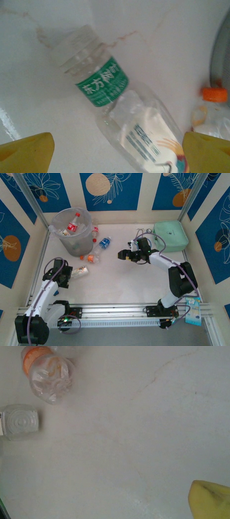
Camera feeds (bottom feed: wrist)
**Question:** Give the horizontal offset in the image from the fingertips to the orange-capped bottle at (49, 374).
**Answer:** It comes to 5.7 centimeters to the left.

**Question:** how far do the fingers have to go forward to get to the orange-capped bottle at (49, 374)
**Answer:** Still 18.4 centimeters.

